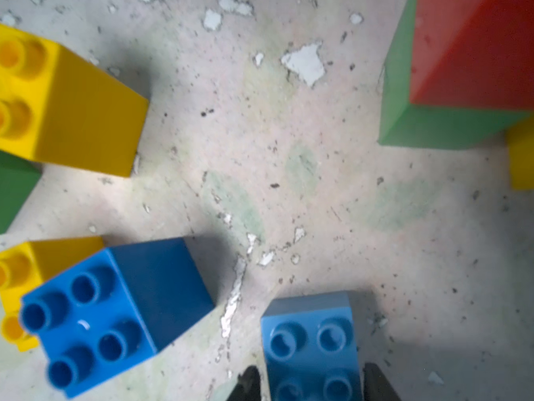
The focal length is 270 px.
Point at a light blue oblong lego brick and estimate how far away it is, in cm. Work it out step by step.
Pixel: (312, 348)
Opposite edges: (269, 383), (360, 370)
Span in the image = √((360 - 269)² + (383 - 370)²) = 92 px
Physical span ≈ 3.0 cm
Depth = focal length × physical span / span in the image = 270 × 3.0 / 92 = 8.8 cm
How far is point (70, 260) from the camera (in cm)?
9.8
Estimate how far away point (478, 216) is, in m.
0.104
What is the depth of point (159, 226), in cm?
11.3
